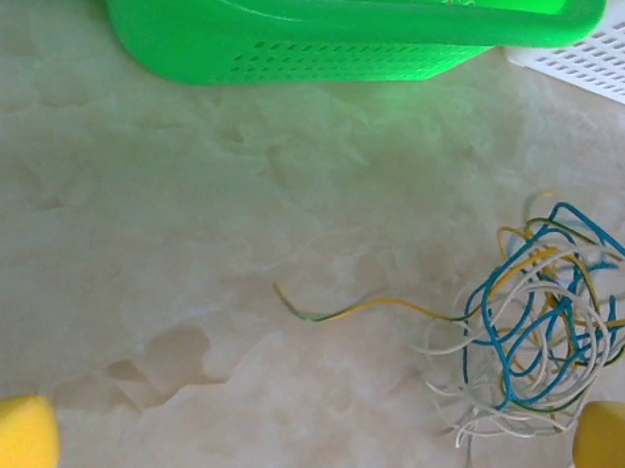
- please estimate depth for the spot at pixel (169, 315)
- 206 mm
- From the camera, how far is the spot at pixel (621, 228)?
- 373 mm
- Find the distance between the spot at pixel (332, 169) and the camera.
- 267 mm
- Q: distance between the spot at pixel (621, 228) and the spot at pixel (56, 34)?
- 376 mm
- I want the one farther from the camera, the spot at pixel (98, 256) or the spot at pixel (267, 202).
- the spot at pixel (267, 202)
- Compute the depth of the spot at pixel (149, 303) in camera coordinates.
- 204 mm
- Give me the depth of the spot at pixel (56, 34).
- 220 mm
